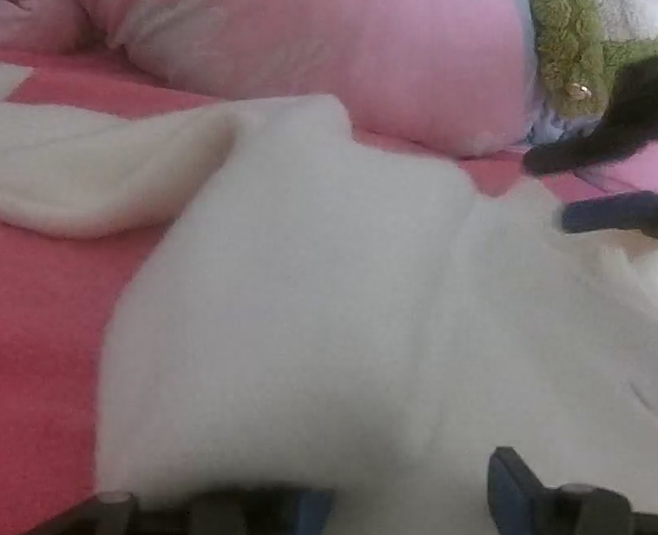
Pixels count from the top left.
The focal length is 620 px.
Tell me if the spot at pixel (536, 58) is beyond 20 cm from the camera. yes
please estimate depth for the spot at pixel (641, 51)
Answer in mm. I'd estimate 402 mm.
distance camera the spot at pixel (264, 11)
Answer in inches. 13.3 in.
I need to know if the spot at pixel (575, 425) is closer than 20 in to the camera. yes
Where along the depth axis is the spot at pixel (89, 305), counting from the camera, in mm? Its depth is about 184 mm.
